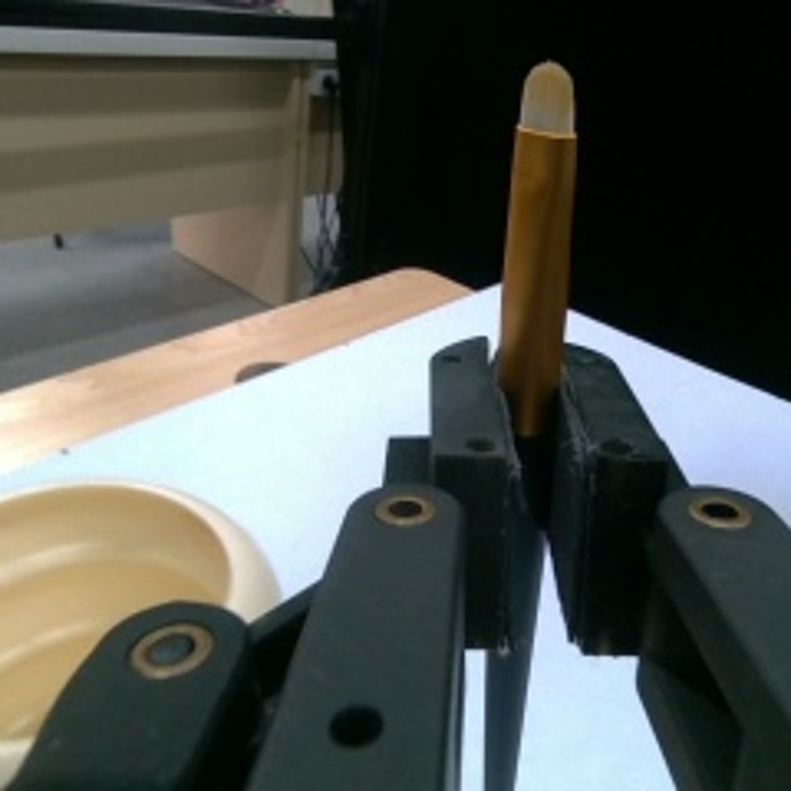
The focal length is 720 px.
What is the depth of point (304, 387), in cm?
44.3
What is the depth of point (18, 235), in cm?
141.0
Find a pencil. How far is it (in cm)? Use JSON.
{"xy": [545, 140], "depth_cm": 8.7}
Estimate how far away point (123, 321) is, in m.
1.851
